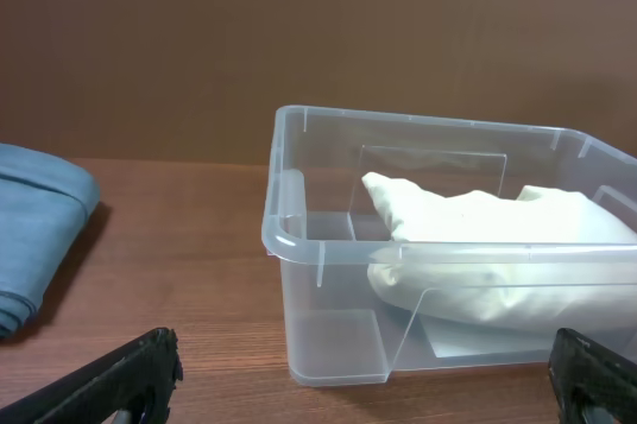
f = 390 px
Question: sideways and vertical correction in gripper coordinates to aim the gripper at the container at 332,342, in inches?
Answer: 0.9 inches left; 4.6 inches down

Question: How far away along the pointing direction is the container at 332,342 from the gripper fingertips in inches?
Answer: 4.6 inches

